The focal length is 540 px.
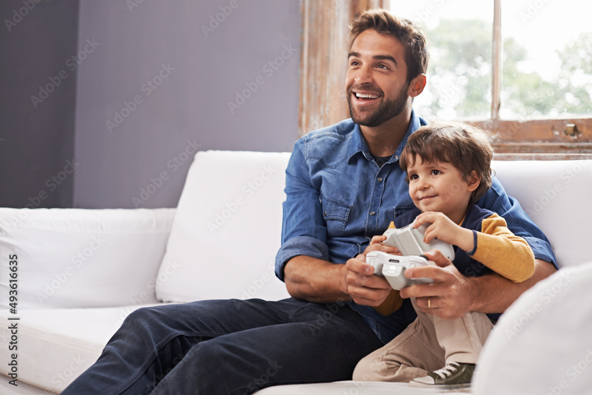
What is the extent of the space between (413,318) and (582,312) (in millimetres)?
674

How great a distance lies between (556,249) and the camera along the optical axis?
125 centimetres

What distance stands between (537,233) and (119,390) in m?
0.96

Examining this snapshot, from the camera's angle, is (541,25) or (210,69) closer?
(541,25)

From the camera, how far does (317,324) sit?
1.21 metres

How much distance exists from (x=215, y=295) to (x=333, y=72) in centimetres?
105

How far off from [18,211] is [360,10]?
147 centimetres

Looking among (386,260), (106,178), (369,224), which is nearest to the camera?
(386,260)

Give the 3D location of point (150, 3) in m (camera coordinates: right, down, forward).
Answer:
(-0.77, -1.03, 2.85)

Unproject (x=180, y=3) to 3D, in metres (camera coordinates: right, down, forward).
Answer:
(-0.59, -0.98, 2.73)

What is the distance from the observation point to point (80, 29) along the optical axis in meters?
3.14

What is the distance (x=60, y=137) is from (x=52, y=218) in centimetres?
149

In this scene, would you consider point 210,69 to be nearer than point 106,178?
Yes

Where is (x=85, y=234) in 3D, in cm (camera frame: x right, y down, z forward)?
(-72, 13, 184)

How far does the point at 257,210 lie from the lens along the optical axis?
6.06 feet

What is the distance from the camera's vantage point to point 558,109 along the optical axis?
181 cm

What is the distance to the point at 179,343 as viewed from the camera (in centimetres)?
118

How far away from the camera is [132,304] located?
6.28 feet

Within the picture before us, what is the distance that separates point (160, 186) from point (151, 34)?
2.66 feet

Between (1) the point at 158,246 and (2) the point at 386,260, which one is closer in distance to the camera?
(2) the point at 386,260

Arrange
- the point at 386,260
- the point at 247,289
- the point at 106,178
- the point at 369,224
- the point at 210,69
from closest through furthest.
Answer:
the point at 386,260, the point at 369,224, the point at 247,289, the point at 210,69, the point at 106,178

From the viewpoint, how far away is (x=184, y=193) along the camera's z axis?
2037mm

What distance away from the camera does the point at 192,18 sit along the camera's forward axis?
2676 millimetres
